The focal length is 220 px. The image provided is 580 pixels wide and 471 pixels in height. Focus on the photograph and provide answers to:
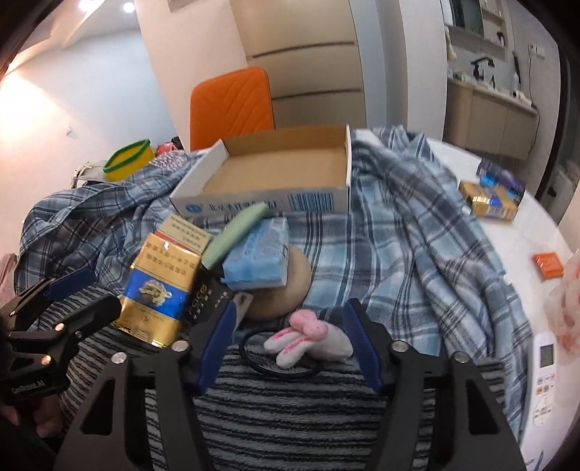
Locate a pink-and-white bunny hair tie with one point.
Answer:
[308,339]

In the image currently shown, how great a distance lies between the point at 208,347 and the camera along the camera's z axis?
74 millimetres

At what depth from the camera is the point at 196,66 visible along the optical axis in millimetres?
1125

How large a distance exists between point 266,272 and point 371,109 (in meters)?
1.61

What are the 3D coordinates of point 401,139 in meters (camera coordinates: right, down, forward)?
(0.199, -0.187, 0.331)

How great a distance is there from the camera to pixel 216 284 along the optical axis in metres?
0.17

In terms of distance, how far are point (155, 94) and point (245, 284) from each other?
366.0 centimetres

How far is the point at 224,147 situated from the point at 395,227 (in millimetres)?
340

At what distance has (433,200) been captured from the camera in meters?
0.19

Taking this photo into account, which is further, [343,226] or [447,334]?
[343,226]

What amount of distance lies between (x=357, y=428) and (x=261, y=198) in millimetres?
225

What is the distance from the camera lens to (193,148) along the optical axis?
0.74 metres

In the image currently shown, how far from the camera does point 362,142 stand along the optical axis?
30.3cm

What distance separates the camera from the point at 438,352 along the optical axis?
0.12 m

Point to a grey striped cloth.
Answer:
[290,417]

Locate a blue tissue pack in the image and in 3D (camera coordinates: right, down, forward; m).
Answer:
[259, 257], at (-0.020, 0.009, 0.147)

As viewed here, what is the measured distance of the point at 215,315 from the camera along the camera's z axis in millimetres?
95

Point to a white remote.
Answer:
(545,366)

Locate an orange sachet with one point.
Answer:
(549,265)

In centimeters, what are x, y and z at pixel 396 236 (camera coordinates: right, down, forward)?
(10.6, -0.8, 20.4)

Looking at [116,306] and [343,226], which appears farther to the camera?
[343,226]

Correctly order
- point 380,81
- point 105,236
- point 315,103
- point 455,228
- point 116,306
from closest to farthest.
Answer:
1. point 116,306
2. point 455,228
3. point 105,236
4. point 315,103
5. point 380,81
